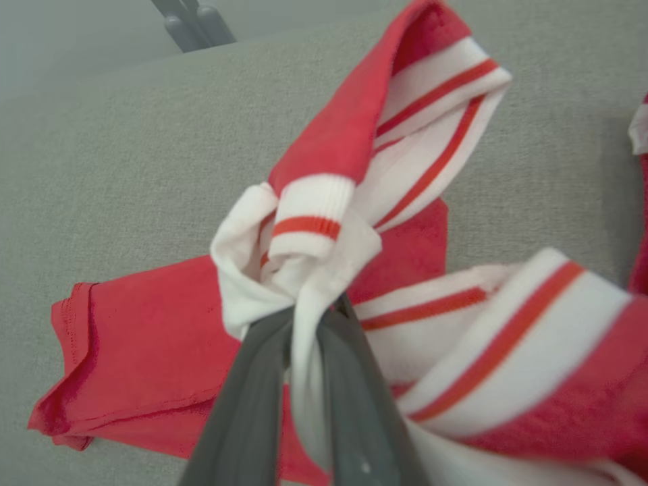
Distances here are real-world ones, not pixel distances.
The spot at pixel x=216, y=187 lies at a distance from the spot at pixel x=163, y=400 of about 15.5 centimeters.
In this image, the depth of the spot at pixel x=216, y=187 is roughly 25.5 centimeters.
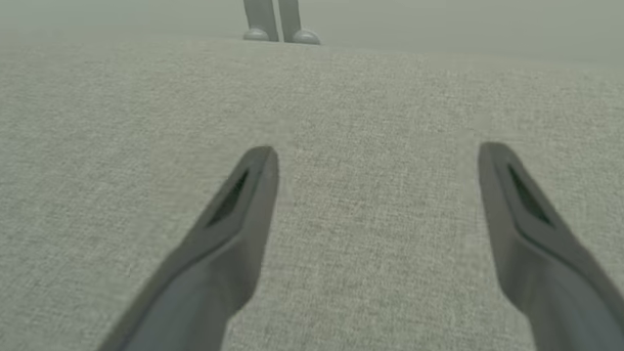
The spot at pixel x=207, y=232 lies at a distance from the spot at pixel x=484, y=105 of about 23.6 centimeters.
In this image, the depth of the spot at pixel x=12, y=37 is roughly 45.9 centimeters.
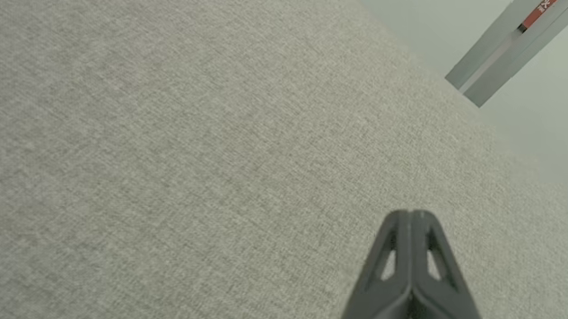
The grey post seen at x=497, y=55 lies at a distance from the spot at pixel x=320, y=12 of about 41.7 centimeters.
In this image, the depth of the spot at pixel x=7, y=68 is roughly 19.5 centimeters.
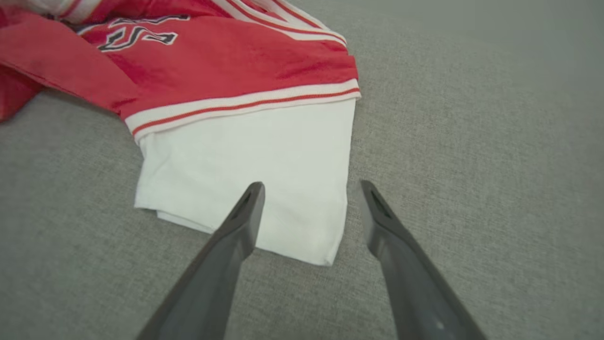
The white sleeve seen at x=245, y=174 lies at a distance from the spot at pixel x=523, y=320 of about 17.8 centimeters.
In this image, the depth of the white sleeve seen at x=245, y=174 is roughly 14.6 centimeters.
